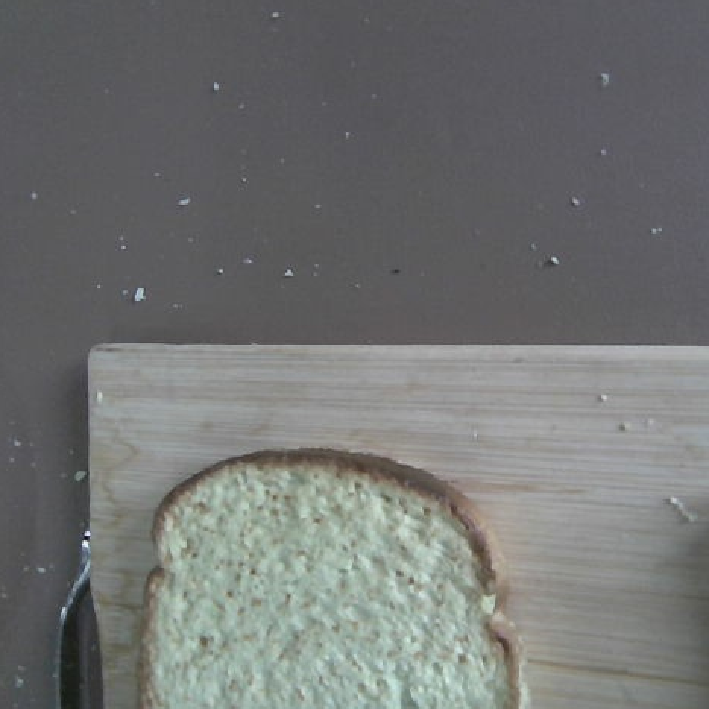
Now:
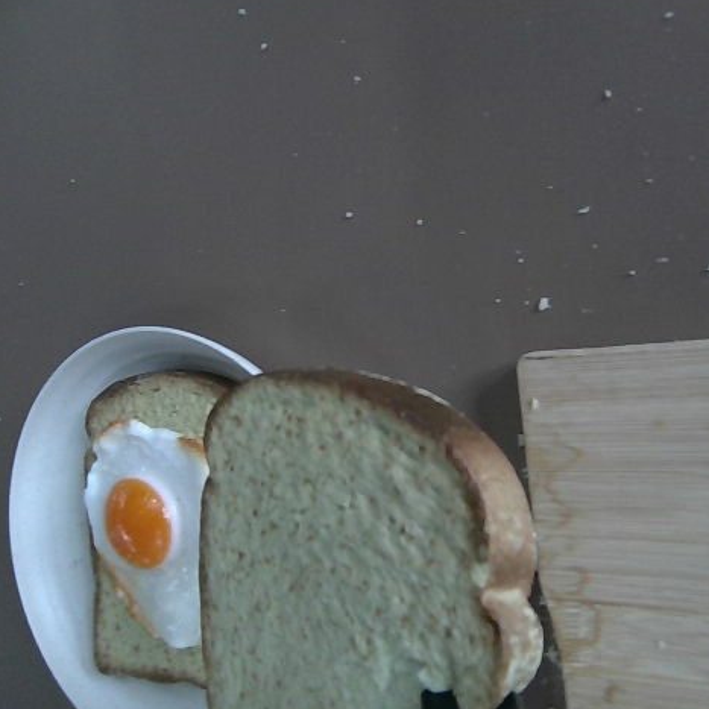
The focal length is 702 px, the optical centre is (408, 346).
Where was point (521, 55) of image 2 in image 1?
[143, 35]
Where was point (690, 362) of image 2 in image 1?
[239, 364]
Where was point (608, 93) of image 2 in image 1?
[216, 86]
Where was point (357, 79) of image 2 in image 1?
out of view
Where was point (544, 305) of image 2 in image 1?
[139, 296]
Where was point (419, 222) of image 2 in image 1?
[34, 196]
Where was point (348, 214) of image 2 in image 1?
out of view
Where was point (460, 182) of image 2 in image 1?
[76, 159]
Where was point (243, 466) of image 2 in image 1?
moved
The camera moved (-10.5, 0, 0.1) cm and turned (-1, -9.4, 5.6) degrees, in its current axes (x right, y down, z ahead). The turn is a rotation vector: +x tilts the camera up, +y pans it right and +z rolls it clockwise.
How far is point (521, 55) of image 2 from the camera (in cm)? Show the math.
Same point in image 1: (143, 35)
Lens distortion: small
With the camera's turn undone = (143, 35) rotated by (1, 9.4, -5.6) degrees = (239, 57)
Disparity in x = 239 − 521 = -282 px
Pixels from centre = 239 − 408 = -169 px
Depth = (focal length × move right − pixels from centre × move ahead) / disparity = (702 × (-10.5) − (-169) × 0.1) / (-282) = (-7371 − (-16.9)) / (-282) = -7354.1 / (-282) = 26.1 cm
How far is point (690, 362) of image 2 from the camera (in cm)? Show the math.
Same point in image 1: (239, 364)
Lens distortion: small
With the camera's turn undone = (239, 364) rotated by (1, 9.4, -5.6) degrees = (359, 362)
Disparity in x = 359 − 690 = -331 px
Pixels from centre = 359 − 408 = -49 px
Depth = (focal length × move right − pixels from centre × move ahead) / disparity = (702 × (-10.5) − (-49) × 0.1) / (-331) = (-7371 − (-4.9)) / (-331) = -7366.1 / (-331) = 22.3 cm
